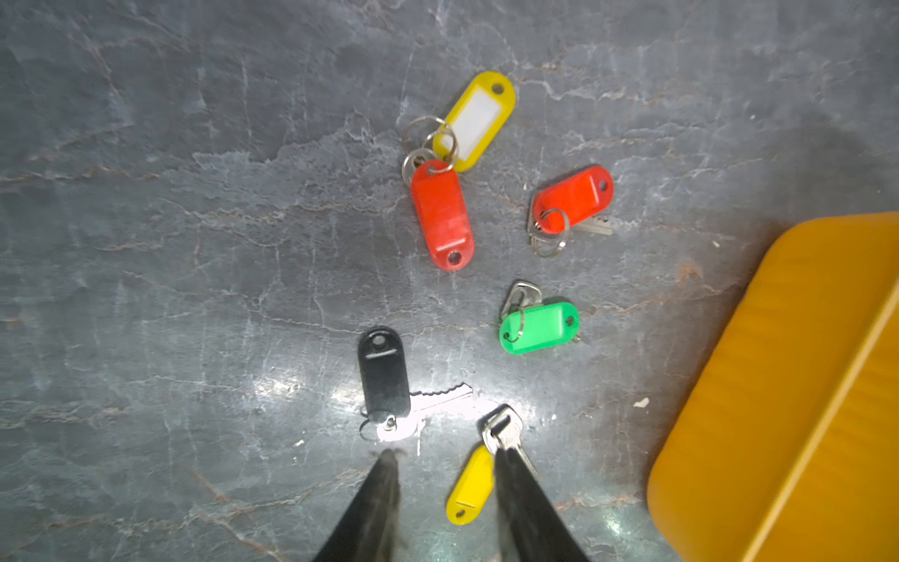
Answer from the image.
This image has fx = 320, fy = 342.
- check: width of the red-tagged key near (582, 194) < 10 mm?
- no
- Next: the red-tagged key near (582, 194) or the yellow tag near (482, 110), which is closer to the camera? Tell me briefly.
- Going with the yellow tag.
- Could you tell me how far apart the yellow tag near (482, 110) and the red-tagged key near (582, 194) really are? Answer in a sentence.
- They're about 66 mm apart.
